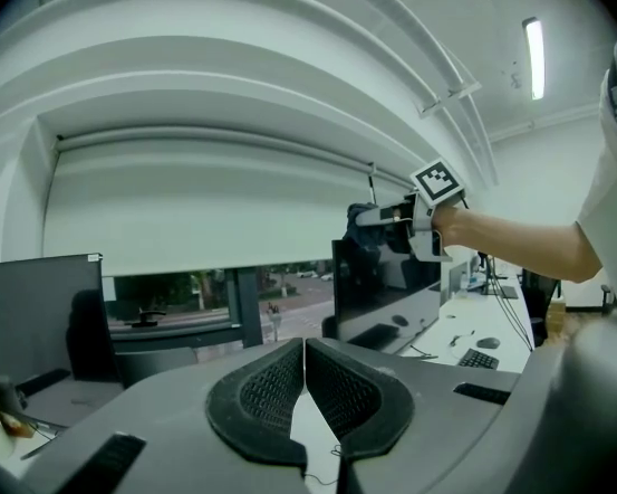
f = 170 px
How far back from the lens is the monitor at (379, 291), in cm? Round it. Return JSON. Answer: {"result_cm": 40}
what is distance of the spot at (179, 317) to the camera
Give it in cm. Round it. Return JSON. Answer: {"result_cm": 59}
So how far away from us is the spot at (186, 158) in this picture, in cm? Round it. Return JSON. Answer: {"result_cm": 57}
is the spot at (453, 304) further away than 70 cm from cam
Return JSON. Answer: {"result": true}
